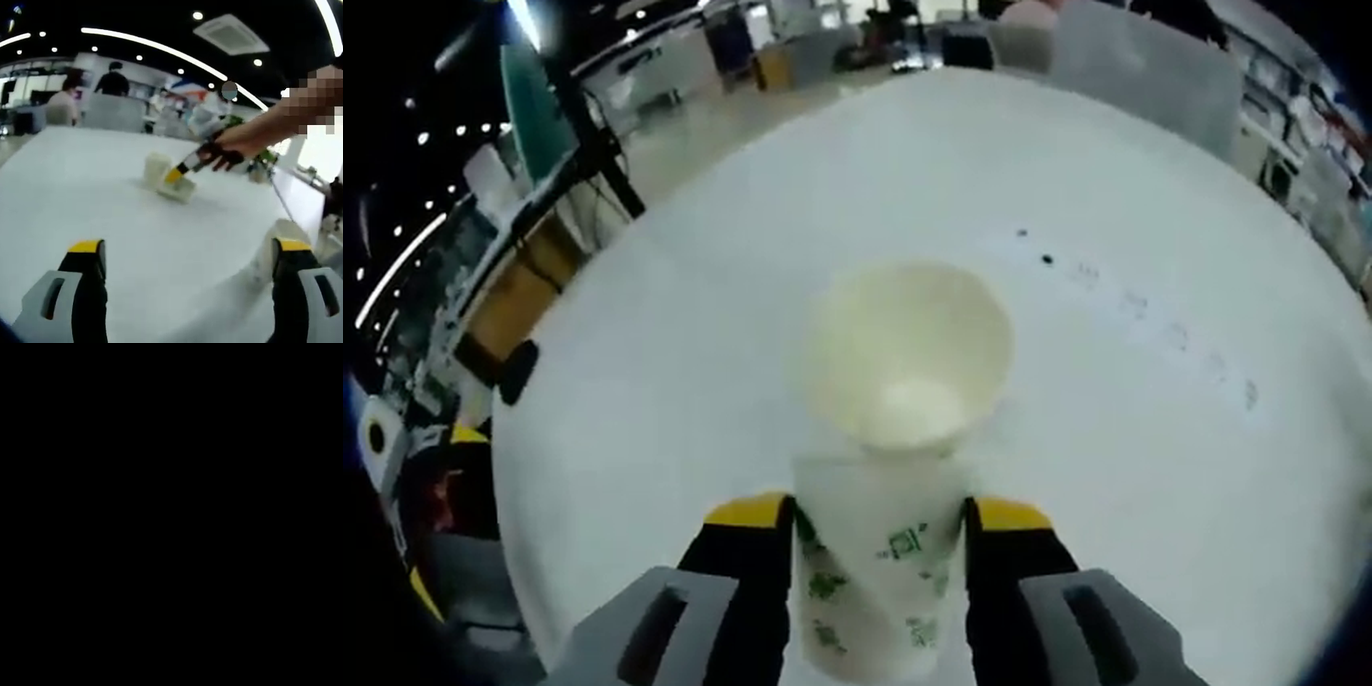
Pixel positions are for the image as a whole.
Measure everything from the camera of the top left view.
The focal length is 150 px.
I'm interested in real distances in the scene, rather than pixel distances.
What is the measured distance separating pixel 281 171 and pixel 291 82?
293.1 centimetres

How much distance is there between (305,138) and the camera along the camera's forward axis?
11.586 ft

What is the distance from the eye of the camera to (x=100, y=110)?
0.942 m

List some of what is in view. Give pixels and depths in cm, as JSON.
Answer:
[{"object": "round white table", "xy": [84, 186], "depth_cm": 32.4}]

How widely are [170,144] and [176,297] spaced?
3.051 ft

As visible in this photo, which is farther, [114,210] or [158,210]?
[158,210]

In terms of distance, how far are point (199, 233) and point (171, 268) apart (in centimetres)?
10.7

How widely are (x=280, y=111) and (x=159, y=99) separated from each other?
4884 mm

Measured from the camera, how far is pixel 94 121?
3.087 ft

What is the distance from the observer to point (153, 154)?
412 millimetres

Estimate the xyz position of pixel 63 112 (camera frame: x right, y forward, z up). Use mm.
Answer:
(-1284, 1364, 693)

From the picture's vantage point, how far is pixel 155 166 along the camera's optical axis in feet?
1.254

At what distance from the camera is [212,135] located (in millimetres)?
311

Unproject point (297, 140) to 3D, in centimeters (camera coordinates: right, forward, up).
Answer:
(424.7, 379.1, 111.4)

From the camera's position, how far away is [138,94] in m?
4.393

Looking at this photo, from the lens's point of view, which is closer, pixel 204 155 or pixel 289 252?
pixel 289 252

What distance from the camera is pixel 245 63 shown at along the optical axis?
2.784 metres

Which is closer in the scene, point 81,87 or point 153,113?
point 81,87
